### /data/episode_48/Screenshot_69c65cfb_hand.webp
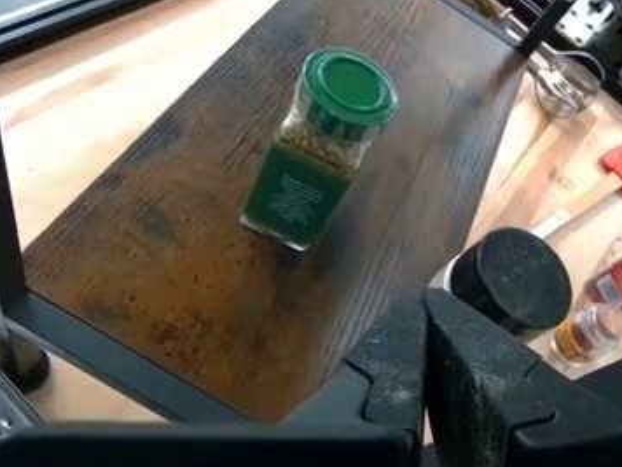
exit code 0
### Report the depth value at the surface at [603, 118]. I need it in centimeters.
68.6 centimetres.

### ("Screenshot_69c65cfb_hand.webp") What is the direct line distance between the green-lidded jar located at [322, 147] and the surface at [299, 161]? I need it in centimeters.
1.5 centimetres.

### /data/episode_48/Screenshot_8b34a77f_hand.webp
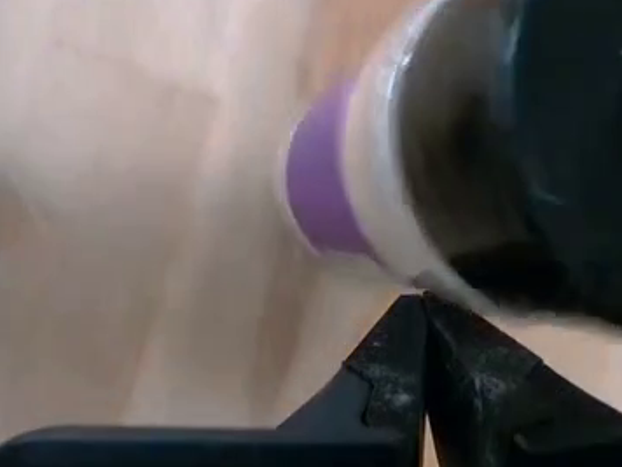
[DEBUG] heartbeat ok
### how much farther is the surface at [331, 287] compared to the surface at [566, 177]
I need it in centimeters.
10.7 centimetres.

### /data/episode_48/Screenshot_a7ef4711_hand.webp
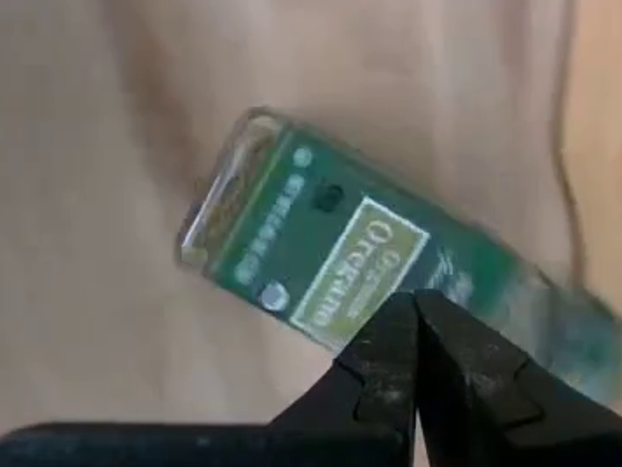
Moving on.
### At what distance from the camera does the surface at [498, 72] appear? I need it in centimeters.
17.6 centimetres.

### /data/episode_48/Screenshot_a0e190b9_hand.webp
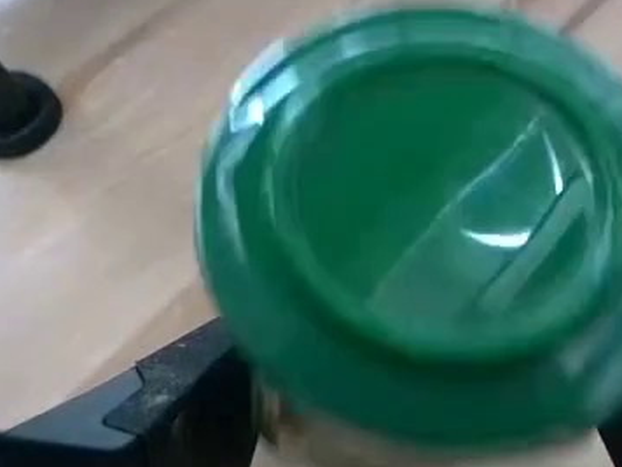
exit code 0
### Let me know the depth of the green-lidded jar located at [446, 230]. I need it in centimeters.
6.8 centimetres.

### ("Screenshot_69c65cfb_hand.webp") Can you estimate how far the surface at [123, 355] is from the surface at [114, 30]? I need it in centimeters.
33.8 centimetres.

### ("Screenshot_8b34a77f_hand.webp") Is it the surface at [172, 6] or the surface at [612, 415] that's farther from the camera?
The surface at [172, 6].

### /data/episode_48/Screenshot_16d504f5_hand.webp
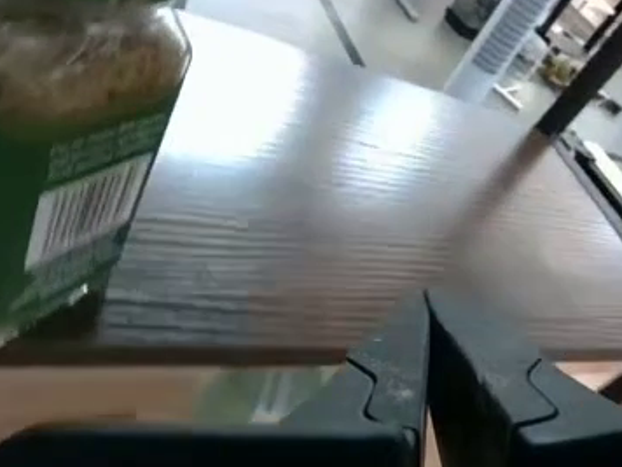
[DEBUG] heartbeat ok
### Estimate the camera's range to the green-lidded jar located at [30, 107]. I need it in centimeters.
9.9 centimetres.

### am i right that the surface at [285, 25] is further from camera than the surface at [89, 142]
Yes.

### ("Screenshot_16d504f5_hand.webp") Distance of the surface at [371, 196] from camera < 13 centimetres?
No.

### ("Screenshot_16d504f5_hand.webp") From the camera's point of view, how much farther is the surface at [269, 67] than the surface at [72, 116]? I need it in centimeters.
19.0 centimetres.

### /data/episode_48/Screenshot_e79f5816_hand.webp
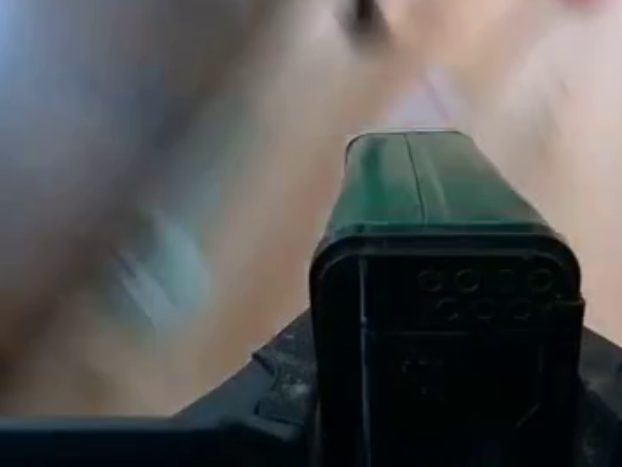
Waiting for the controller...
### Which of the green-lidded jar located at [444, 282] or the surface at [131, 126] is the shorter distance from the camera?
The green-lidded jar located at [444, 282].

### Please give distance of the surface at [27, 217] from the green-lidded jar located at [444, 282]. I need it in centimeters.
31.4 centimetres.

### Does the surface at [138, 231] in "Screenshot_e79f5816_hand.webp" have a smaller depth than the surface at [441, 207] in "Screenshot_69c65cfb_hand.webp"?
Yes.

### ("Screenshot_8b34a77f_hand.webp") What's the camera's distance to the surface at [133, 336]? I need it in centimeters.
14.2 centimetres.

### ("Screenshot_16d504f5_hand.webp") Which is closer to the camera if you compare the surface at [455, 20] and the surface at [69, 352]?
The surface at [69, 352].

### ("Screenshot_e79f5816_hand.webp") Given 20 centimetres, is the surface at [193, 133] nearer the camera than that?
No.

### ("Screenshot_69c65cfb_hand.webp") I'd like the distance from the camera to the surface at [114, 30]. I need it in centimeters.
49.6 centimetres.

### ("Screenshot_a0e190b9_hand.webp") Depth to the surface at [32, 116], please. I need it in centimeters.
18.4 centimetres.

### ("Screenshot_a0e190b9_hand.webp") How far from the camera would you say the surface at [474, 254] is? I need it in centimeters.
6.7 centimetres.

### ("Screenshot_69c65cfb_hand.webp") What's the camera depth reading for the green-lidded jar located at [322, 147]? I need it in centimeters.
24.9 centimetres.

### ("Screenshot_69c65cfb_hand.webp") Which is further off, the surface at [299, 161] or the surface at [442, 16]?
The surface at [442, 16].

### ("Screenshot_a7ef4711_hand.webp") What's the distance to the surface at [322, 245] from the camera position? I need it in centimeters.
14.7 centimetres.

